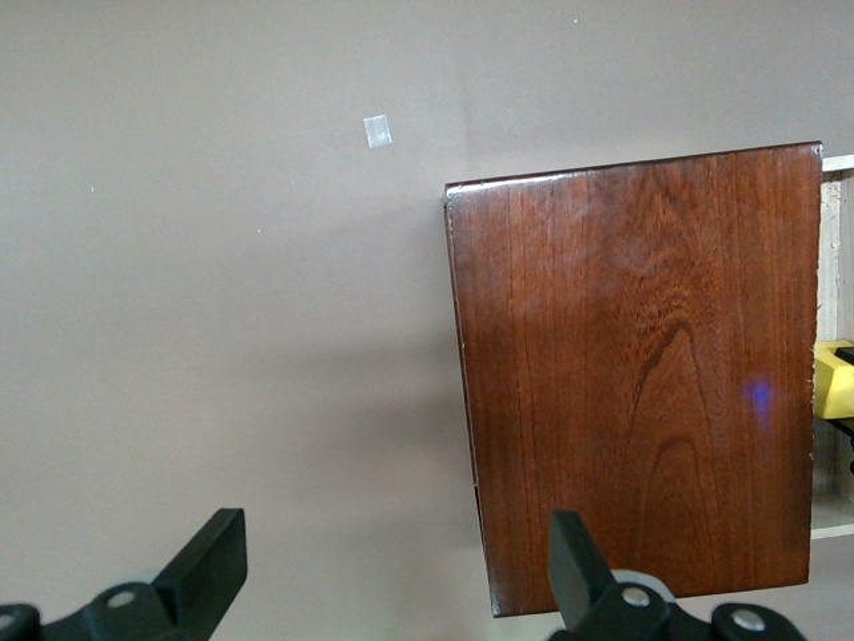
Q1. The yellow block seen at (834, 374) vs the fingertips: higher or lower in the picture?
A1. higher

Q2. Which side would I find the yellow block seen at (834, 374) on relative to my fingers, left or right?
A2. right

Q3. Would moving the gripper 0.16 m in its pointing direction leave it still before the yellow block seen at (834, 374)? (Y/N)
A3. Y

